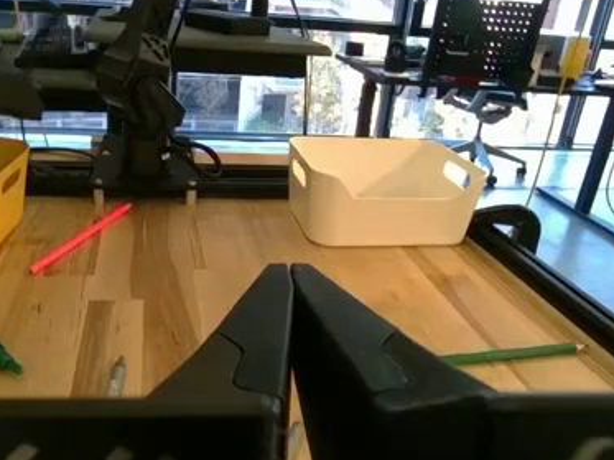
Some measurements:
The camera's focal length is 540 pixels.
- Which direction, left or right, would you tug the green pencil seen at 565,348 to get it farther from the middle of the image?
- right
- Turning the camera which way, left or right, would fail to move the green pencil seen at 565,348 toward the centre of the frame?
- left
